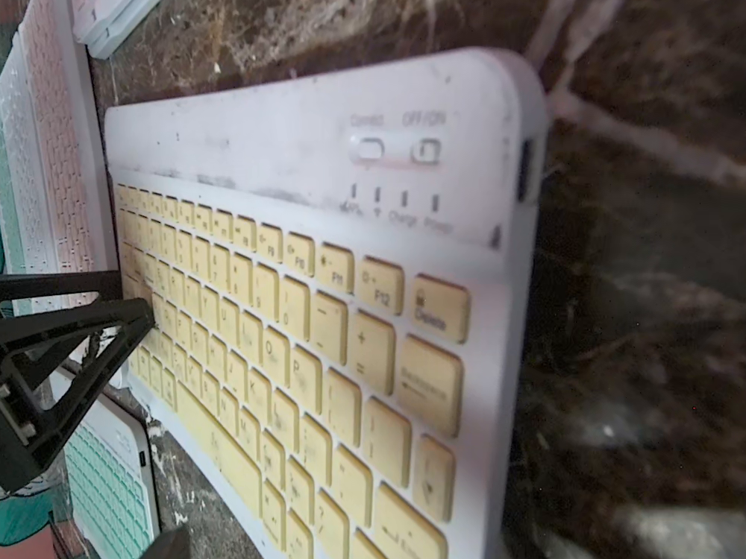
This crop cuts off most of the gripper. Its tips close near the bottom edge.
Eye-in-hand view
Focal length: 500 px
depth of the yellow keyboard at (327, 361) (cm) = 11.8
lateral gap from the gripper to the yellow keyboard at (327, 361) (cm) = left 0.2
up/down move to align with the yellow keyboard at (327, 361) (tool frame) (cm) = up 1.7
